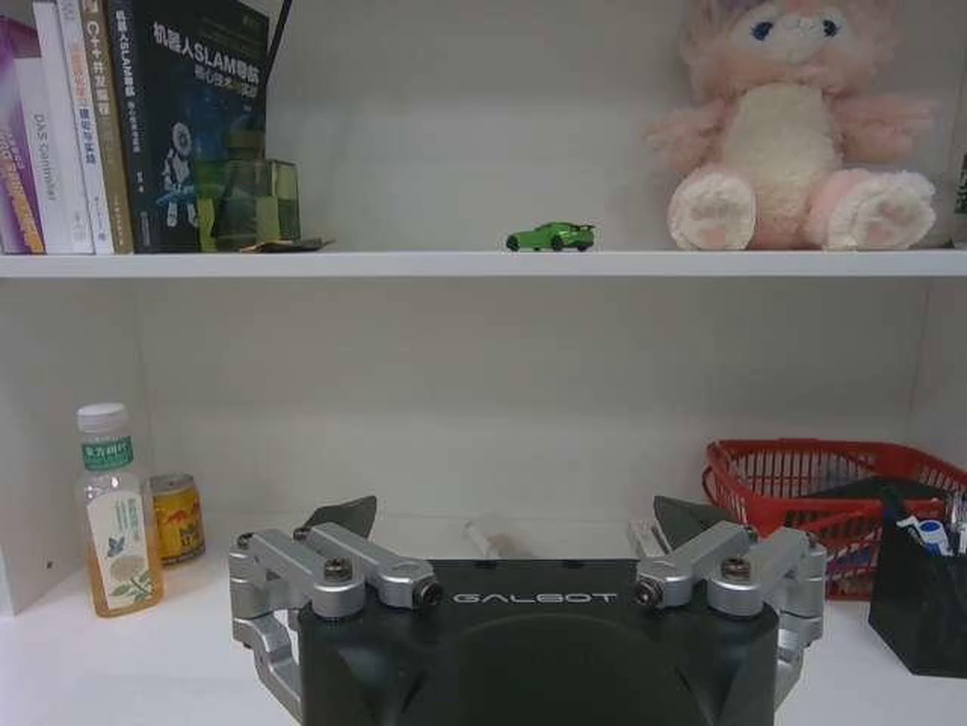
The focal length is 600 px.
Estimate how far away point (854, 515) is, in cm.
54.2
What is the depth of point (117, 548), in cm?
55.7
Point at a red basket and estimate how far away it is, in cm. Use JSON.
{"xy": [848, 530], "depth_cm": 55.8}
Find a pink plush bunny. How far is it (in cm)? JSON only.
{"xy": [780, 67], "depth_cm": 53.6}
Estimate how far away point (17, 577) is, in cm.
57.5
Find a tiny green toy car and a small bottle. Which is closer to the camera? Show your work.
Tiny green toy car: pixel (559, 235), depth ≈ 49.1 cm
Small bottle: pixel (118, 528), depth ≈ 55.5 cm
Compare the depths: 49.1 < 55.5
Closer to the camera: tiny green toy car
